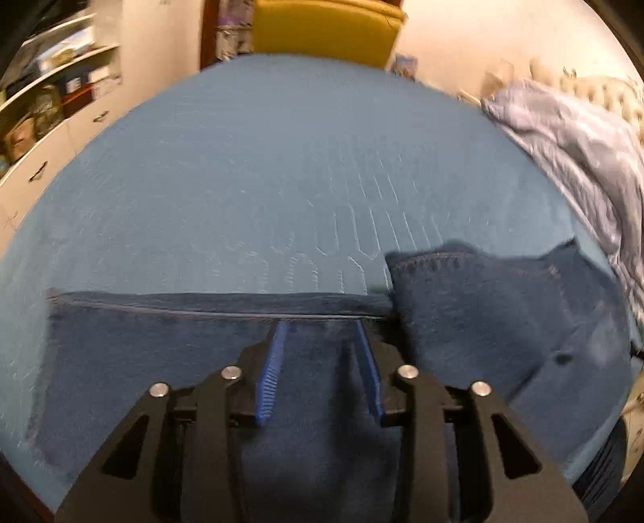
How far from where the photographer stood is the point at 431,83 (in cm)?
164.6

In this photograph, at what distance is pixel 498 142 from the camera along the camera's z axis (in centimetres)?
73.2

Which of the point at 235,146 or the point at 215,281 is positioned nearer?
the point at 215,281

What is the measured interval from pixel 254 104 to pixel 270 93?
0.107 m

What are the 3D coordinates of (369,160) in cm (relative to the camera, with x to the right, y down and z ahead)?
(7.0, -15.5, 34.5)

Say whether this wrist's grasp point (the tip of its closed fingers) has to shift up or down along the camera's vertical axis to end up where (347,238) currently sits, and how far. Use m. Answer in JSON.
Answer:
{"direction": "up", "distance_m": 0.060}

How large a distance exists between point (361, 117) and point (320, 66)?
72.0 centimetres

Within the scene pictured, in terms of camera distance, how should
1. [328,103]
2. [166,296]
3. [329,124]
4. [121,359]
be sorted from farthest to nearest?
[328,103], [329,124], [166,296], [121,359]

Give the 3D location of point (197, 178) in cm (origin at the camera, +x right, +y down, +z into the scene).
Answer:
(-15.2, -10.6, 26.4)

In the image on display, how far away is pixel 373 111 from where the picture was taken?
513 millimetres

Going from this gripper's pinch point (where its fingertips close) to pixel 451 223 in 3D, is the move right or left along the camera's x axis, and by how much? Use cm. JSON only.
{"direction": "right", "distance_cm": 16.9}

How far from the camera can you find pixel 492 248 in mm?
283

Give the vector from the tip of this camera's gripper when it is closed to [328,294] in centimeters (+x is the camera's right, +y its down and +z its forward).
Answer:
(0.5, -1.2, 6.2)

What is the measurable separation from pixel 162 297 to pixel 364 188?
0.255m

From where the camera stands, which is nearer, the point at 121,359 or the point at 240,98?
the point at 121,359

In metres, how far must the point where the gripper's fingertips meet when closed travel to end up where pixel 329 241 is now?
0.120

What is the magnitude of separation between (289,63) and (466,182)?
0.973m

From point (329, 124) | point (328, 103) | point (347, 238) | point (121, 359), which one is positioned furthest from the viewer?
point (328, 103)

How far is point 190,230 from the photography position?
216 millimetres

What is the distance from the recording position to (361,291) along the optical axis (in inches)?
8.21

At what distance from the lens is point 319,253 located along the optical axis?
0.740 ft

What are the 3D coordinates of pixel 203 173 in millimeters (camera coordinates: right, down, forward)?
(-147, -113, 270)

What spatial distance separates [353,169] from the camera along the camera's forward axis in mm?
322

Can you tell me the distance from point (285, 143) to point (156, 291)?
10.80 inches

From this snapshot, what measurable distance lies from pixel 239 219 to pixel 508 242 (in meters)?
0.374

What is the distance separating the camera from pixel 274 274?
0.205 m
